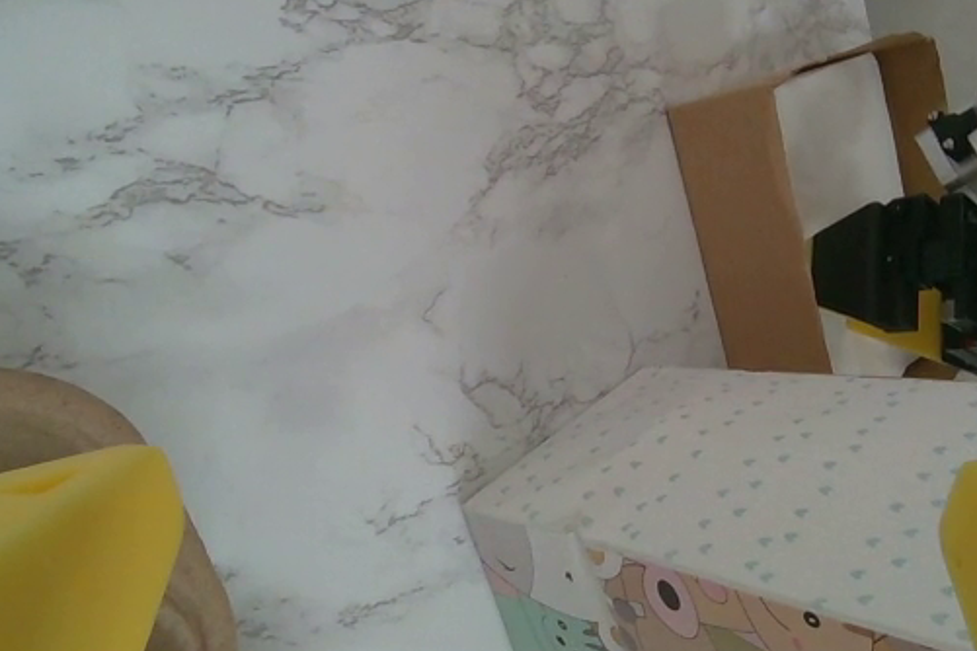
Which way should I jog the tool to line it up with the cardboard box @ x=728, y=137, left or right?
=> right
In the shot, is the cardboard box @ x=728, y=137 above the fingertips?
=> yes
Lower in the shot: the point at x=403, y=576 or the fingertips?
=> the point at x=403, y=576
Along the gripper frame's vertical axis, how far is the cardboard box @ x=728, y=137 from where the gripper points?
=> 5.1 cm down
